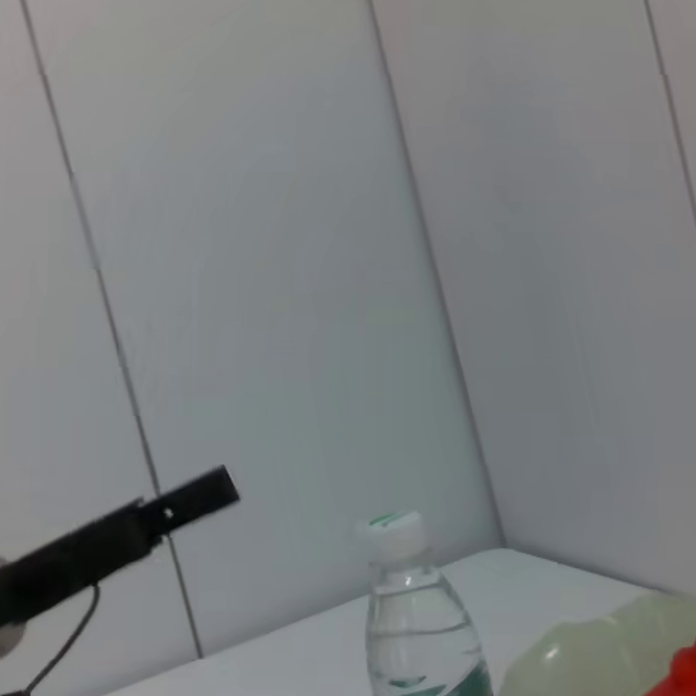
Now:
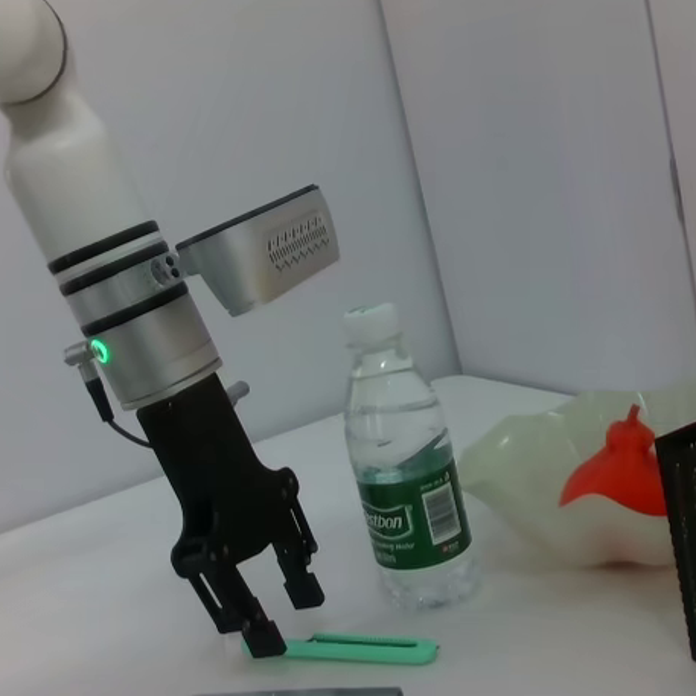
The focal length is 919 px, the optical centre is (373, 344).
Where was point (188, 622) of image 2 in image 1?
out of view
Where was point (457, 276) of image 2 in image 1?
[498, 443]
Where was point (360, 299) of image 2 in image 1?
[395, 467]
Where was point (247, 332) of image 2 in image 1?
[275, 506]
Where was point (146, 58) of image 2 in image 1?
[177, 230]
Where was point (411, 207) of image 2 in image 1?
[448, 370]
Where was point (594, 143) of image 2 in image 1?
[638, 314]
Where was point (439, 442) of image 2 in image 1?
[474, 675]
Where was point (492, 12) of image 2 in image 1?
[525, 181]
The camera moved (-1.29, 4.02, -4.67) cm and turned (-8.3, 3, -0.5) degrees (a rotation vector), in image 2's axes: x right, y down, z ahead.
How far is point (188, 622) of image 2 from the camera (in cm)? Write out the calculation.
Same point in image 1: out of view, so can't triangulate
Depth by eye ~ 59.5 cm
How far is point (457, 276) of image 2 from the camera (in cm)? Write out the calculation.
Same point in image 1: (498, 443)
Lens distortion: small
Corrected for the turn = (498, 443) rotated by (8.3, -3, 0.5) degrees = (448, 310)
Parallax in y = 310 - 276 = 34 px
Pixels from centre = 310 - 344 = -34 px
Depth = (focal length * move down - pixels from centre * move ahead) / parallax = (919 * 4.02 - (-34) * (-4.67)) / 34 = (3694.38 - 158.78) / 34 = 3535.6 / 34 = 104.0 cm
